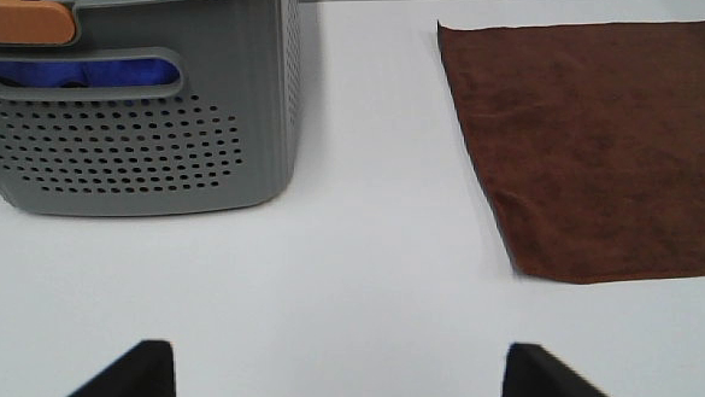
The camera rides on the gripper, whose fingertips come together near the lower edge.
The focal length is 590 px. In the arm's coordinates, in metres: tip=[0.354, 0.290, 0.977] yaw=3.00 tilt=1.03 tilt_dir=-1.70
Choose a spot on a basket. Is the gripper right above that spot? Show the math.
Basket: pixel (139, 146)
Spot straight below the gripper: below the image
Offset right in the image ≈ -0.136 m
Offset up in the image ≈ 0.248 m
Image right, in the arm's axes = (cos(yaw), sin(yaw)) = (cos(3.00), sin(3.00)) = (-0.990, 0.141)
Image up, in the arm's axes = (-sin(yaw), cos(yaw)) = (-0.141, -0.990)
Move = offset right × image right + offset up × image up = -0.136 × (-0.990, 0.141) + 0.248 × (-0.141, -0.990) = (0.100, -0.265) m
Target = tip + move = (0.354, 0.290) + (0.100, -0.265) = (0.454, 0.025) m
Distance to move = √(0.100² + (-0.265)²) = 0.283 m
Lined up (within 0.02 m)? 0.283 ≥ 0.02, so no
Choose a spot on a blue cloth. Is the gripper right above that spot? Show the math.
Blue cloth: pixel (92, 76)
Spot straight below the gripper: below the image
Offset right in the image ≈ -0.161 m
Offset up in the image ≈ 0.271 m
Image right, in the arm's axes = (cos(yaw), sin(yaw)) = (cos(3.00), sin(3.00)) = (-0.990, 0.141)
Image up, in the arm's axes = (-sin(yaw), cos(yaw)) = (-0.141, -0.990)
Move = offset right × image right + offset up × image up = -0.161 × (-0.990, 0.141) + 0.271 × (-0.141, -0.990) = (0.121, -0.291) m
Target = tip + move = (0.354, 0.290) + (0.121, -0.291) = (0.475, -0.001) m
Distance to move = √(0.121² + (-0.291)²) = 0.315 m
Lined up (within 0.02 m)? 0.315 ≥ 0.02, so no
